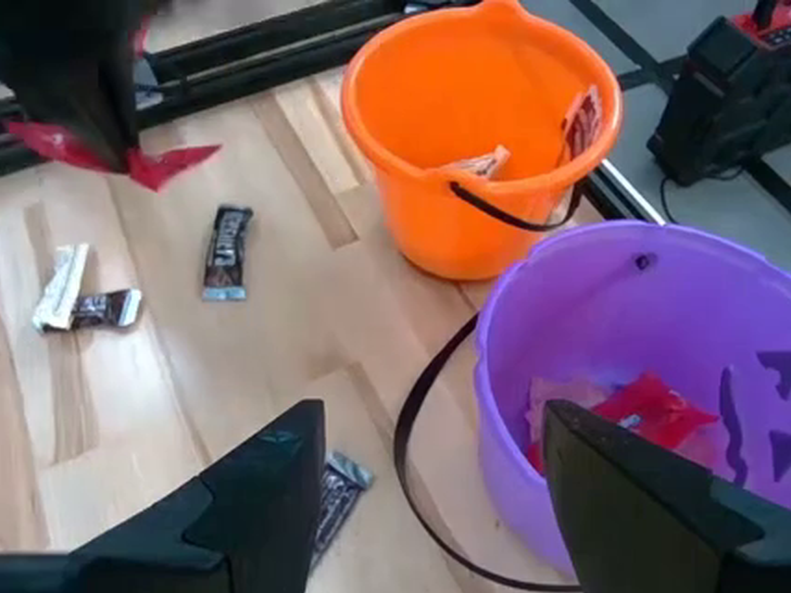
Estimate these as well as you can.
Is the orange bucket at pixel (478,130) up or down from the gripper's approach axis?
Move the gripper up.

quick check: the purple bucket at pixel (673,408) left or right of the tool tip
From what I can see, right.

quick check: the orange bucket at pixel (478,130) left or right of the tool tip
From what I can see, right.

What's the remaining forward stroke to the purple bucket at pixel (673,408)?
23.6 centimetres more.

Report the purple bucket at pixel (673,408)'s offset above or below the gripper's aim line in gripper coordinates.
Move the gripper 12.0 centimetres down.

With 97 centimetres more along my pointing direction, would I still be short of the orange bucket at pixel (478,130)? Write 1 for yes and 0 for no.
0

